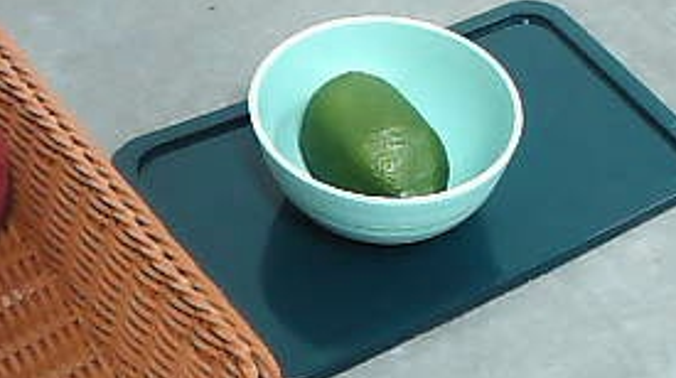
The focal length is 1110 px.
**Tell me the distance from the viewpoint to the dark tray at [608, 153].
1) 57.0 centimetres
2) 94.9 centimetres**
1)

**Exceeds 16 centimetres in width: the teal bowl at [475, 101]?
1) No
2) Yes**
1)

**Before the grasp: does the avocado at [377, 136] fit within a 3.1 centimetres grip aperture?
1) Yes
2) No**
2)

